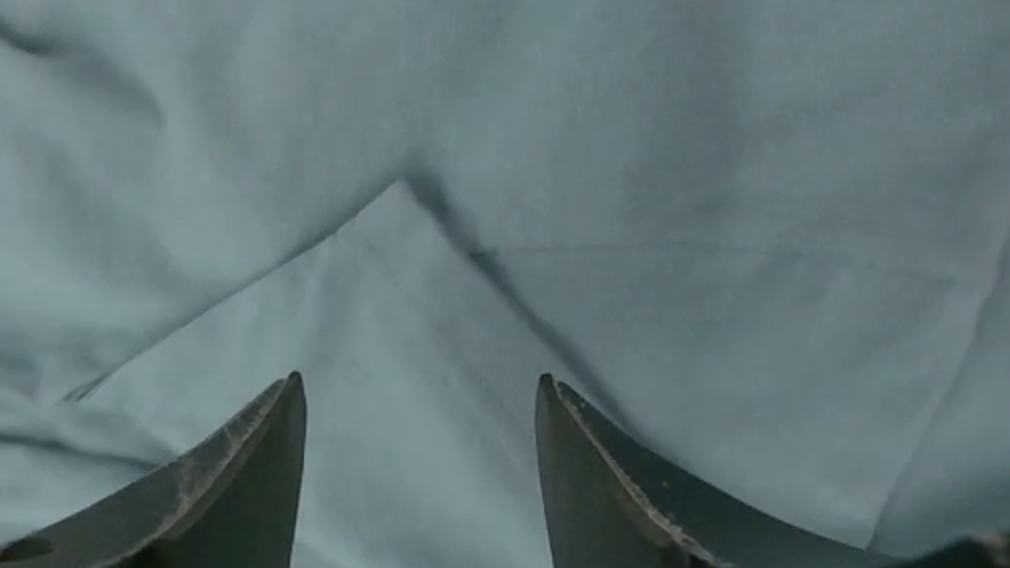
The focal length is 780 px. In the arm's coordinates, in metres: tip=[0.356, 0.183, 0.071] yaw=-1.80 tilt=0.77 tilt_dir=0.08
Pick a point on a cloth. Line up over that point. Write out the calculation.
Cloth: at (715, 79)
Spot straight below the gripper: (481, 342)
Offset right in the image ≈ 0.055 m
Offset up in the image ≈ 0.063 m
Image right, in the arm's axes = (cos(yaw), sin(yaw)) = (cos(-1.80), sin(-1.80)) = (-0.227, -0.974)
Image up, in the arm's axes = (-sin(yaw), cos(yaw)) = (0.974, -0.227)
Move = offset right × image right + offset up × image up = 0.055 × (-0.227, -0.974) + 0.063 × (0.974, -0.227) = (0.049, -0.068) m
Target = tip + move = (0.356, 0.183) + (0.049, -0.068) = (0.405, 0.115) m
Length of the move = √(0.049² + (-0.068)²) = 0.084 m
Lined up to begin with (within 0.02 m)? 0.084 ≥ 0.02, so no
